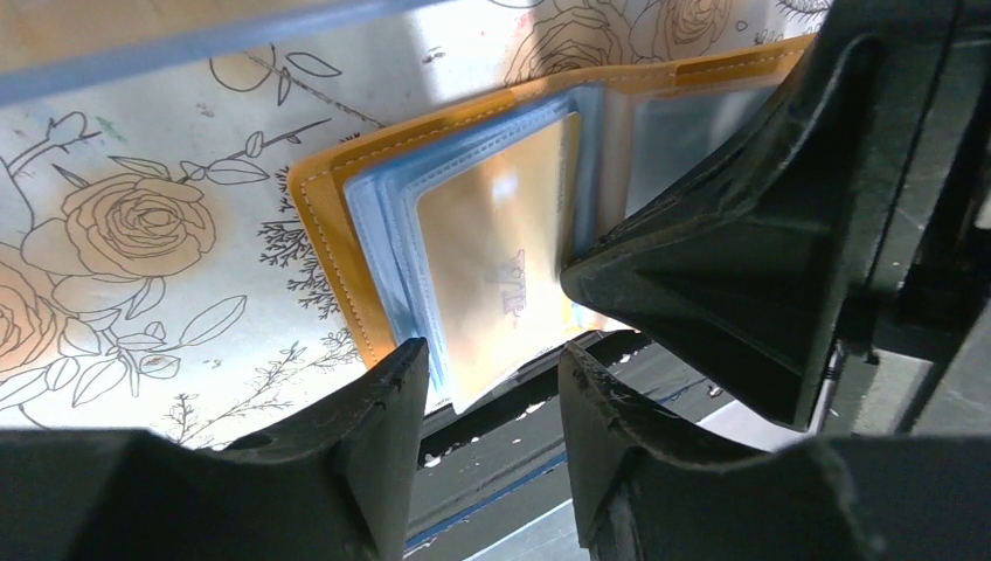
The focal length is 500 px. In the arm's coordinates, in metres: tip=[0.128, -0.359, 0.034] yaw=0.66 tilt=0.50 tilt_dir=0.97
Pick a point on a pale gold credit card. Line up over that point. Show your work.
Pale gold credit card: at (493, 215)
Where the gripper would land: (477, 329)
Gap right in the picture ≈ 0.007 m
Gap up in the picture ≈ 0.039 m
Picture right, in the arm's axes = (cos(yaw), sin(yaw)) = (cos(0.66), sin(0.66)) = (0.790, 0.613)
Picture up, in the arm's axes = (-sin(yaw), cos(yaw)) = (-0.613, 0.790)
Move = gap right * picture right + gap up * picture up = 0.007 * (0.790, 0.613) + 0.039 * (-0.613, 0.790) = (-0.018, 0.035) m
Goal = tip + move = (0.128, -0.359) + (-0.018, 0.035) = (0.110, -0.324) m
Distance to move = sqrt((-0.018)^2 + 0.035^2) = 0.039 m
Lined up to begin with (within 0.02 m)? 0.039 >= 0.02, so no
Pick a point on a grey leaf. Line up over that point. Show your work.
Grey leaf: at (221, 314)
Where the gripper would land: (477, 329)
Gap right in the picture ≈ -0.065 m
Gap up in the picture ≈ 0.022 m
Picture right, in the arm's axes = (cos(yaw), sin(yaw)) = (cos(0.66), sin(0.66)) = (0.790, 0.613)
Picture up, in the arm's axes = (-sin(yaw), cos(yaw)) = (-0.613, 0.790)
Move = gap right * picture right + gap up * picture up = -0.065 * (0.790, 0.613) + 0.022 * (-0.613, 0.790) = (-0.065, -0.022) m
Goal = tip + move = (0.128, -0.359) + (-0.065, -0.022) = (0.063, -0.381) m
Distance to move = sqrt((-0.065)^2 + (-0.022)^2) = 0.069 m
Lined up to begin with (within 0.02 m)? 0.069 >= 0.02, so no
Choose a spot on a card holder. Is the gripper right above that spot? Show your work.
Card holder: at (628, 87)
Where the gripper would land: (477, 329)
Gap right in the picture ≈ 0.044 m
Gap up in the picture ≈ 0.067 m
Picture right, in the arm's axes = (cos(yaw), sin(yaw)) = (cos(0.66), sin(0.66)) = (0.790, 0.613)
Picture up, in the arm's axes = (-sin(yaw), cos(yaw)) = (-0.613, 0.790)
Move = gap right * picture right + gap up * picture up = 0.044 * (0.790, 0.613) + 0.067 * (-0.613, 0.790) = (-0.006, 0.080) m
Goal = tip + move = (0.128, -0.359) + (-0.006, 0.080) = (0.122, -0.279) m
Distance to move = sqrt((-0.006)^2 + 0.080^2) = 0.080 m
Lined up (within 0.02 m)? 0.080 >= 0.02, so no
